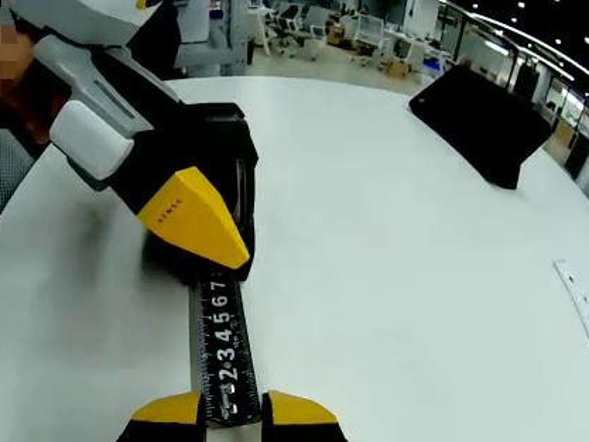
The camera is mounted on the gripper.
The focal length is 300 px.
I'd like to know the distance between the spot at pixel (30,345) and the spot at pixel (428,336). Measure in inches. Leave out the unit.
9.5
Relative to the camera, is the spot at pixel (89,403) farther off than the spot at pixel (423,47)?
no
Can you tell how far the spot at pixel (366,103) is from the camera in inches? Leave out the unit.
18.0
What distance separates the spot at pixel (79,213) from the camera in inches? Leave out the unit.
7.4
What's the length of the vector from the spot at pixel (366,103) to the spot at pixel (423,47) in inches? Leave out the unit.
167.7
